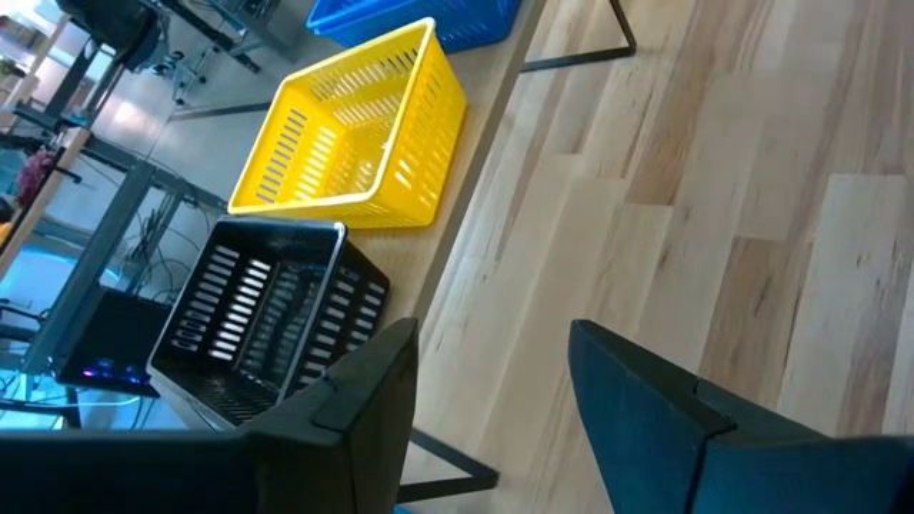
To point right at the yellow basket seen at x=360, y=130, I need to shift 9.1 cm to the left and 2.8 cm up.
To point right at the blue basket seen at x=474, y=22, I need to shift 0.2 cm to the left and 9.9 cm up.
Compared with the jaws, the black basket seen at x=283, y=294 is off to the left.
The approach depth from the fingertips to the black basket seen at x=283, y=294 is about 22.5 cm.
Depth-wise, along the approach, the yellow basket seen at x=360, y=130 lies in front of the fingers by 28.5 cm.
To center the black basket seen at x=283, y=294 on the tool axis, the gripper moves 14.6 cm to the left and 8.9 cm down.
